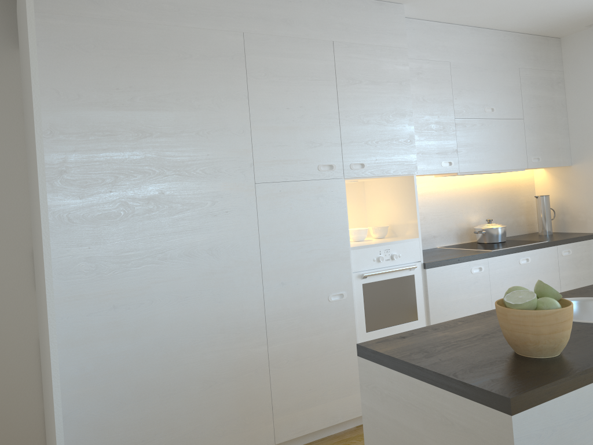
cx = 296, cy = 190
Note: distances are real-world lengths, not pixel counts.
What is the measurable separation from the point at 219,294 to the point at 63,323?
76cm

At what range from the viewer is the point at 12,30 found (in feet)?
9.39

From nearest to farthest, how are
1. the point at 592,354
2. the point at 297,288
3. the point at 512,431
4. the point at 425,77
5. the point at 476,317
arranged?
the point at 512,431 < the point at 592,354 < the point at 476,317 < the point at 297,288 < the point at 425,77

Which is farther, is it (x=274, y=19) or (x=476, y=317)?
(x=274, y=19)

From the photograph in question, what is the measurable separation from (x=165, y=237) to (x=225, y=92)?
850 mm

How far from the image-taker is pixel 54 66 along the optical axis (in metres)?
2.40

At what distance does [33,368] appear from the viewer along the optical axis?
2.82 metres

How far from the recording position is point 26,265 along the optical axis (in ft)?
9.30

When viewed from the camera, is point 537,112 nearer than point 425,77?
No

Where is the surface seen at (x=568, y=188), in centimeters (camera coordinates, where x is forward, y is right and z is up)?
(463, 246, 2)

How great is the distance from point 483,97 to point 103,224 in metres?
3.05

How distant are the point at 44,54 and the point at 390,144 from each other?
205 centimetres

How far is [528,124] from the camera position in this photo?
14.2 feet

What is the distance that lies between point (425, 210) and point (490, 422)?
3105mm

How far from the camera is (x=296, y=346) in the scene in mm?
2931

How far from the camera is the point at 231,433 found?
8.91ft

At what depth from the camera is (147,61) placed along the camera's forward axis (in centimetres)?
261

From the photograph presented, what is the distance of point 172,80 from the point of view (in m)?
2.67

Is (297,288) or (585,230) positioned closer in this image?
(297,288)

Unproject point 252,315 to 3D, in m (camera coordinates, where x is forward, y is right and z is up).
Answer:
(2.81, -0.24, -0.69)

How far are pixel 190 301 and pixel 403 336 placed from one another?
1292mm

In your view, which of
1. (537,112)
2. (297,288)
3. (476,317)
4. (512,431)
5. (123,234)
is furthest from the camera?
(537,112)

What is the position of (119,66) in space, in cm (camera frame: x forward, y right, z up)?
(254, -88, 61)
